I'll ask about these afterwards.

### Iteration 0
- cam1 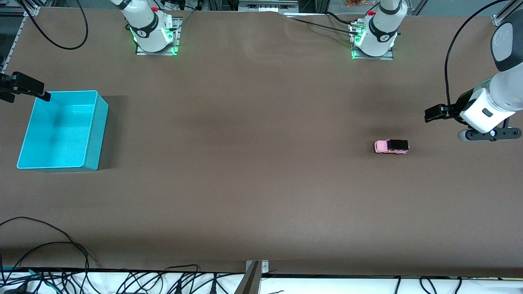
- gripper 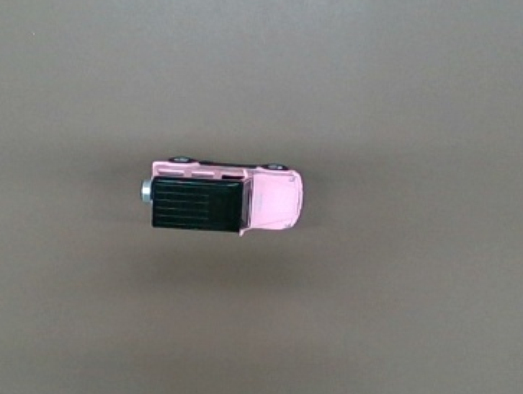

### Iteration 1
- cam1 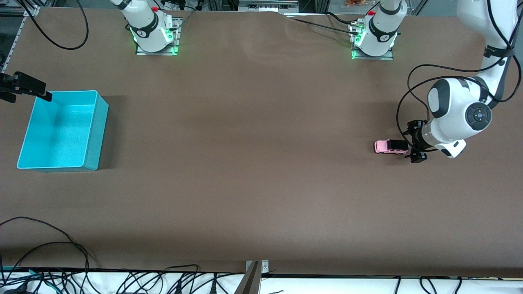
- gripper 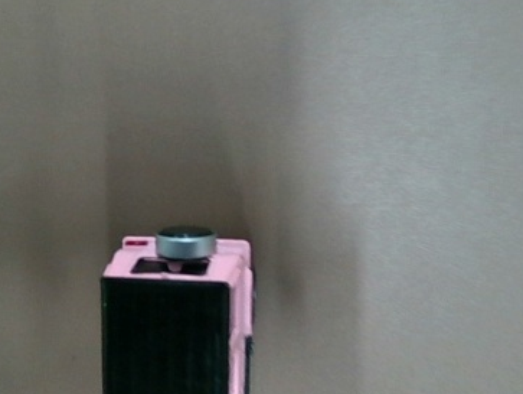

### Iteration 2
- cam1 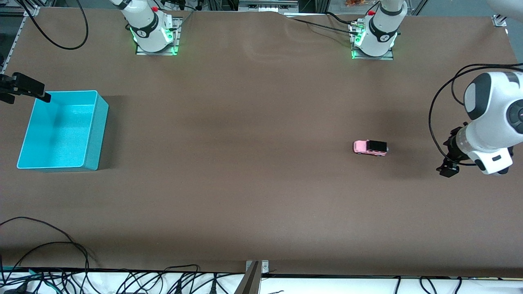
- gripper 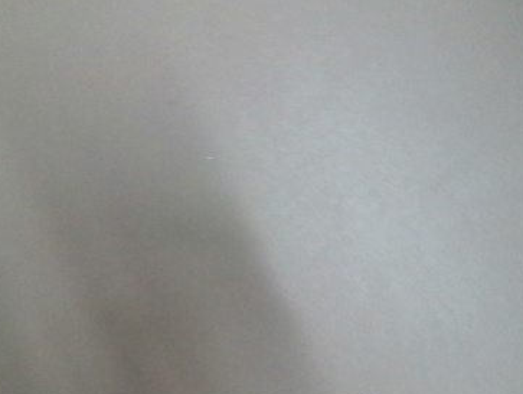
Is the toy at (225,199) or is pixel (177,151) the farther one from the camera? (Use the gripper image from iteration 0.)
pixel (177,151)
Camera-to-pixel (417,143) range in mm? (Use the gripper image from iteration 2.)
roughly 367mm
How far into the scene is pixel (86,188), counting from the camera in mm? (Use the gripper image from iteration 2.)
roughly 371mm
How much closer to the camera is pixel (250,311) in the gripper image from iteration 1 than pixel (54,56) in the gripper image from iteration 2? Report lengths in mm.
180mm
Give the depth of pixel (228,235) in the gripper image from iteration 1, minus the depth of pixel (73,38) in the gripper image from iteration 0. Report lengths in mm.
-229mm
